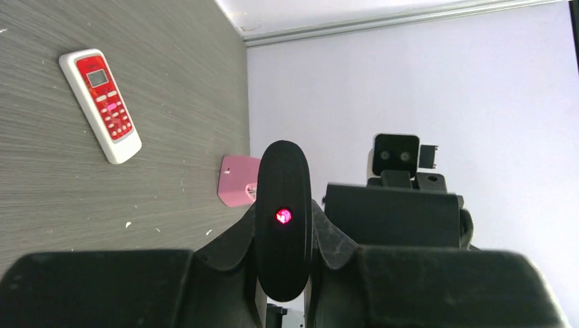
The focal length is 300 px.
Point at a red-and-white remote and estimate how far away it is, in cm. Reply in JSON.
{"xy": [83, 64], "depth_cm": 32.2}
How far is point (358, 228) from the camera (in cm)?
14.0
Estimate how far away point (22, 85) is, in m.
0.274
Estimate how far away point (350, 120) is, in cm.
88.4
